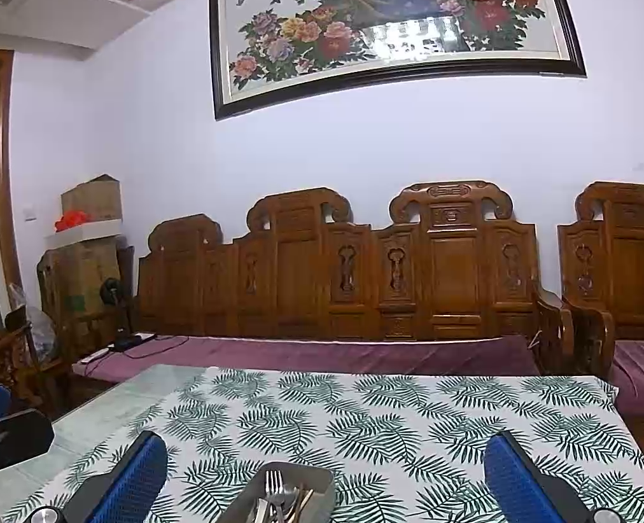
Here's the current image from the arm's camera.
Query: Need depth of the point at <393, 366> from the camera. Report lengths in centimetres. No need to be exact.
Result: 130
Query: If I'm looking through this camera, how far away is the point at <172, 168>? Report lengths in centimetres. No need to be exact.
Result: 211
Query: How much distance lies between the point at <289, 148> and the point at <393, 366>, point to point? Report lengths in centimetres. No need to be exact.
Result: 113
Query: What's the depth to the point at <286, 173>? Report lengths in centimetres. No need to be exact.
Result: 187
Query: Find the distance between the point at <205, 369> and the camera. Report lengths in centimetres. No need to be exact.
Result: 115
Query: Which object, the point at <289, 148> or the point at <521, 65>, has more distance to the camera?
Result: point at <289, 148>
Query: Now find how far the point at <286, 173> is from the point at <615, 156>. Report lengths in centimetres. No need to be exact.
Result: 152
